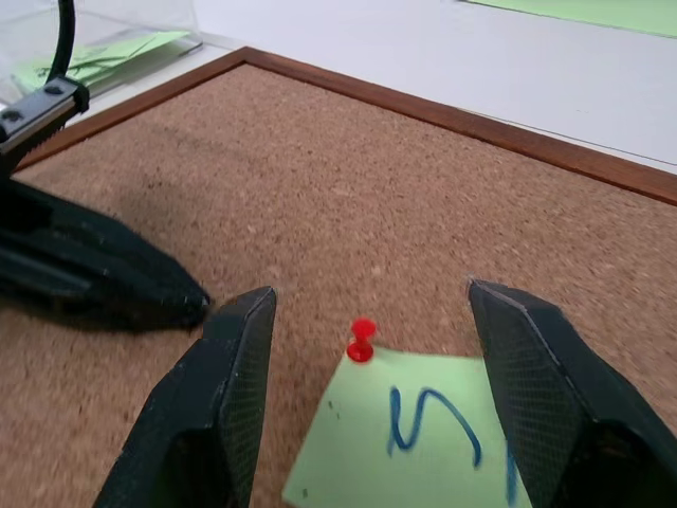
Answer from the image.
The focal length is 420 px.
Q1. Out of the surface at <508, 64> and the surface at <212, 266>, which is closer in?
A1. the surface at <212, 266>

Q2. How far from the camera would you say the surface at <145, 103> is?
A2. 0.25 metres

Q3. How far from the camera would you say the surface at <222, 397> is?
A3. 0.06 metres

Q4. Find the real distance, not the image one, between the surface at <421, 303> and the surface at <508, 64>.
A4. 0.23 metres

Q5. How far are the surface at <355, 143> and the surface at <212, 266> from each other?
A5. 0.10 metres

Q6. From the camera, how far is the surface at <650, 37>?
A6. 0.30 metres

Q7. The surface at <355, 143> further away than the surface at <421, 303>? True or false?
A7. true

